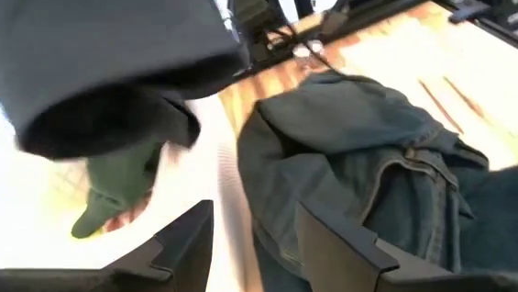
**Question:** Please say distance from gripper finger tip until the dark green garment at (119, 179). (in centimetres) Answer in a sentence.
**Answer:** From the end effector fingertips to the dark green garment at (119, 179) it is 27.6 cm.

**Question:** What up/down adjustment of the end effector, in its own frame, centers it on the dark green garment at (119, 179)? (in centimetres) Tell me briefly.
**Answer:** Go 8.1 cm down.

